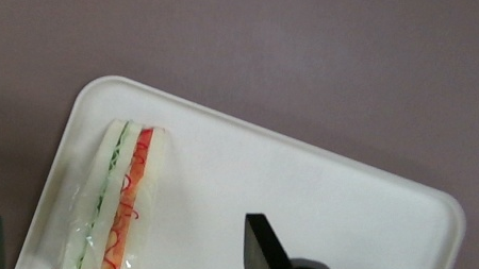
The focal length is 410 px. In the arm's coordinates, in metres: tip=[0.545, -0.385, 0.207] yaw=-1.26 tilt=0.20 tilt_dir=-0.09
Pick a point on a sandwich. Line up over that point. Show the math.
Sandwich: at (112, 213)
Where the gripper would land: (147, 145)
Offset right in the picture ≈ -0.031 m
Offset up in the picture ≈ -0.056 m
Picture right, in the arm's axes = (cos(yaw), sin(yaw)) = (cos(-1.26), sin(-1.26)) = (0.306, -0.952)
Picture up, in the arm's axes = (-sin(yaw), cos(yaw)) = (0.952, 0.306)
Move = offset right · picture right + offset up · picture up = -0.031 · (0.306, -0.952) + (-0.056) · (0.952, 0.306) = (-0.063, 0.012) m
Goal = tip + move = (0.545, -0.385) + (-0.063, 0.012) = (0.482, -0.373) m
Distance to move = √((-0.063)² + 0.012²) = 0.064 m
Lined up already (within 0.02 m)? 0.064 ≥ 0.02, so no
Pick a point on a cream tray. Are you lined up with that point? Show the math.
Cream tray: at (294, 194)
Where the gripper would land: (147, 145)
Offset right in the picture ≈ 0.132 m
Offset up in the picture ≈ -0.047 m
Picture right, in the arm's axes = (cos(yaw), sin(yaw)) = (cos(-1.26), sin(-1.26)) = (0.306, -0.952)
Picture up, in the arm's axes = (-sin(yaw), cos(yaw)) = (0.952, 0.306)
Move = offset right · picture right + offset up · picture up = 0.132 · (0.306, -0.952) + (-0.047) · (0.952, 0.306) = (-0.004, -0.140) m
Goal = tip + move = (0.545, -0.385) + (-0.004, -0.140) = (0.541, -0.525) m
Distance to move = √((-0.004)² + (-0.140)²) = 0.140 m
Lined up (within 0.02 m)? 0.140 ≥ 0.02, so no
